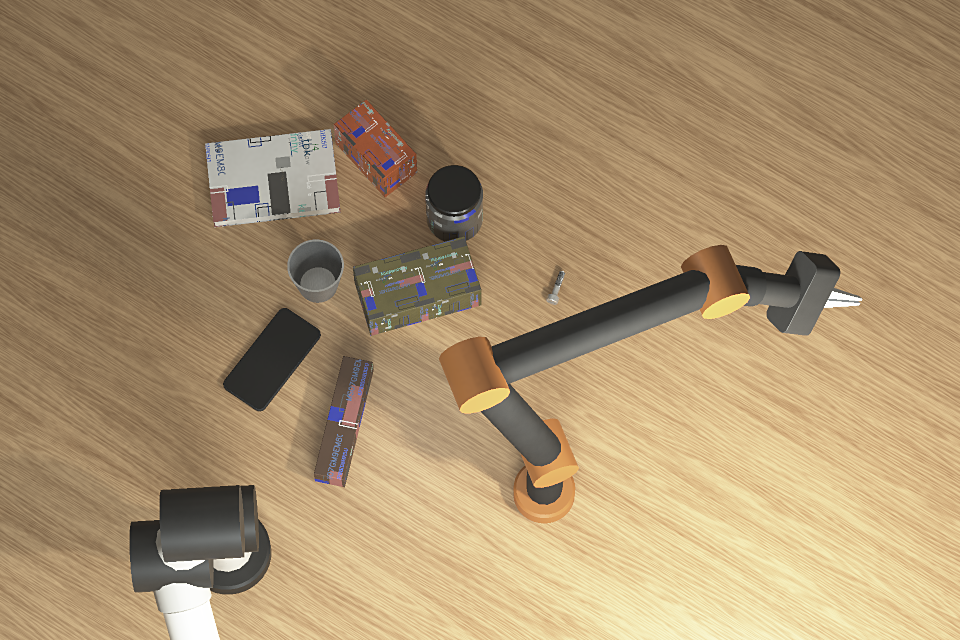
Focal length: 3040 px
the jar seen at x=454, y=203 distance from lens - 4.64 m
the spot at x=501, y=497 distance from lens - 4.59 m
the spot at x=319, y=270 distance from lens - 4.72 m
the phone seen at x=272, y=359 distance from lens - 4.66 m
the book seen at x=272, y=178 distance from lens - 4.76 m
the spot at x=801, y=566 distance from lens - 4.55 m
